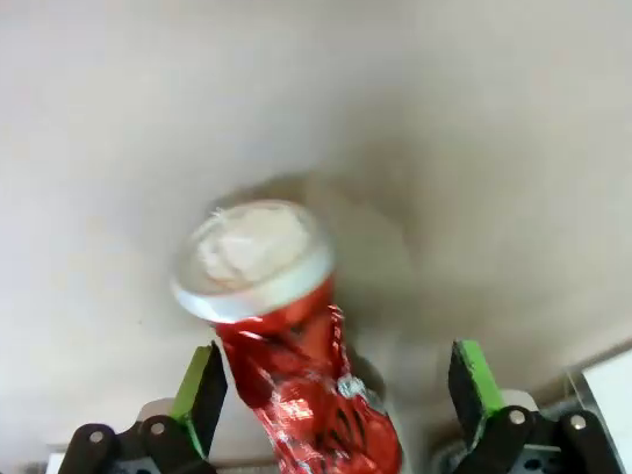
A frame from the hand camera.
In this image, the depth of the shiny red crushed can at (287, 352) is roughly 0.123 meters.
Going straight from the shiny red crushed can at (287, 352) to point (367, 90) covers 0.085 meters.
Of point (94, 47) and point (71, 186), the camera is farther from point (71, 186).
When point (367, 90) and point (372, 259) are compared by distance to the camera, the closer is point (367, 90).
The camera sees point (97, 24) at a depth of 0.118 meters.
